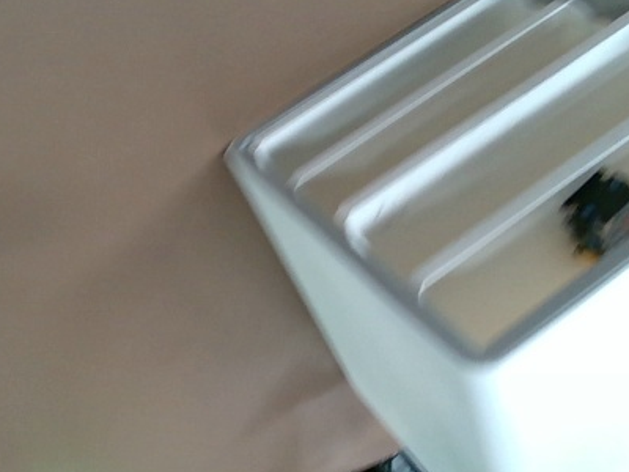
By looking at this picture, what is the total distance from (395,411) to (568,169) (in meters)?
0.25

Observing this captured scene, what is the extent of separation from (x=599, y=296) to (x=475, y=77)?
215mm

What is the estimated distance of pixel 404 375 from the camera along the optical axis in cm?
39.6

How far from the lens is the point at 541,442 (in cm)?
33.5

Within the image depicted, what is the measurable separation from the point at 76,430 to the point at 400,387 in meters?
0.31

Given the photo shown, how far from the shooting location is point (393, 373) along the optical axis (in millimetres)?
425

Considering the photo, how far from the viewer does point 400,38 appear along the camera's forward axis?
510 mm

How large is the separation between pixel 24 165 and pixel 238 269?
0.21 m

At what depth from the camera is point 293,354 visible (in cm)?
64.5

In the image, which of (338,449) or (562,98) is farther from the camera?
(338,449)

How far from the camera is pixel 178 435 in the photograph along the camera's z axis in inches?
24.11

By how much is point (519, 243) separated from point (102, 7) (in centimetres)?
29.1

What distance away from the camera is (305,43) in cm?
47.6

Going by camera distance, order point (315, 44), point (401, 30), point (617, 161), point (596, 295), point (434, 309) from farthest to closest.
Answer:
1. point (401, 30)
2. point (315, 44)
3. point (617, 161)
4. point (434, 309)
5. point (596, 295)

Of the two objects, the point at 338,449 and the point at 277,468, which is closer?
the point at 277,468

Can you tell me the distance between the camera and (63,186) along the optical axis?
42.5 cm

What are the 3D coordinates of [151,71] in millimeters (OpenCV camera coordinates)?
(-113, -113, 422)

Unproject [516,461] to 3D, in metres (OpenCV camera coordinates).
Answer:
(0.110, 0.124, 0.333)

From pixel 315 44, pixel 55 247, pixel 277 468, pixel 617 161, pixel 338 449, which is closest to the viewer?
pixel 617 161

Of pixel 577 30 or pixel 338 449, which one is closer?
pixel 577 30

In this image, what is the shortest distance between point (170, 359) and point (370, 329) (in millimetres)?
232

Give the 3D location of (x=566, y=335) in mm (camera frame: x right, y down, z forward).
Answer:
(117, 47, 289)

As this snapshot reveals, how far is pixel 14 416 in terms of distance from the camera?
493 millimetres
